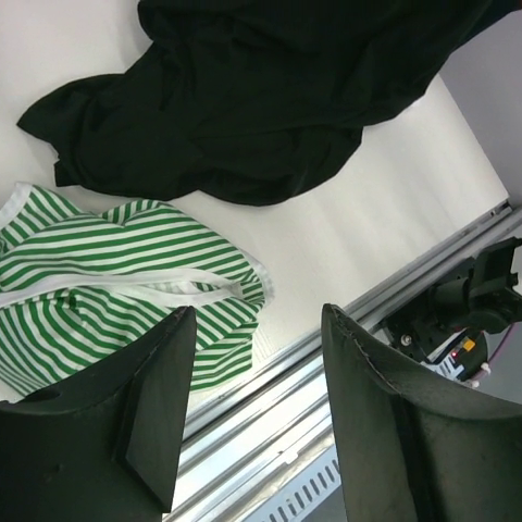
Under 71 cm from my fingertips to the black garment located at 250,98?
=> yes
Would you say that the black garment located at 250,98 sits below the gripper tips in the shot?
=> no
